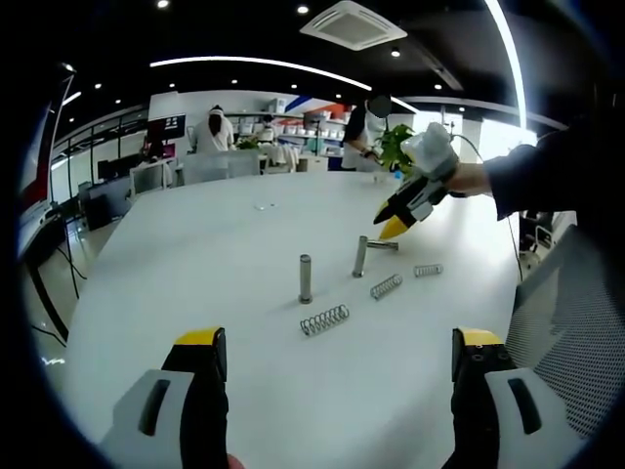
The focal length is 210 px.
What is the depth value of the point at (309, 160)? 260.0 cm
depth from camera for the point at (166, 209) 49.6 cm
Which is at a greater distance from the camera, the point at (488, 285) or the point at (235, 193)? the point at (235, 193)
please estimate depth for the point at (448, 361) 15.7 cm
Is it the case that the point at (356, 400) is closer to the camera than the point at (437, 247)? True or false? true
